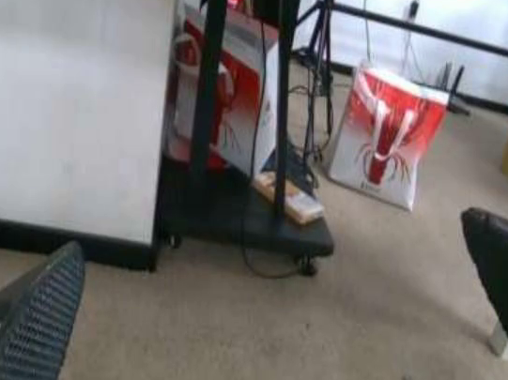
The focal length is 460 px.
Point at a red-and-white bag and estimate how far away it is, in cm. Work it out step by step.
Position in the image: (388, 135)
Edges: (341, 119), (427, 151)
Size in the image = √((427 − 341)² + (151 − 119)²) = 92 px
Actual size ≈ 27.0 cm
Distance = focal length × actual size ÷ size in the image = 460 × 27.0 ÷ 92 = 135.0 cm
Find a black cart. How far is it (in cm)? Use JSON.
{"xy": [242, 205], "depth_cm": 107.3}
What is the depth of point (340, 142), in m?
1.473
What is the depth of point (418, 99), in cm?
137.8
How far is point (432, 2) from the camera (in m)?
2.749
